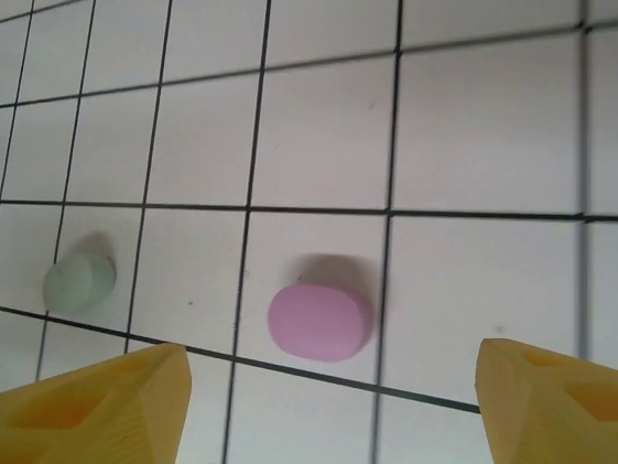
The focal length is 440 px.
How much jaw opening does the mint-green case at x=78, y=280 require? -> 0.056 m
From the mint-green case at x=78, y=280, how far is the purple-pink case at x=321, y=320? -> 0.203 m
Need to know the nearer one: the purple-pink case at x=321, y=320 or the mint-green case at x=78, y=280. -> The purple-pink case
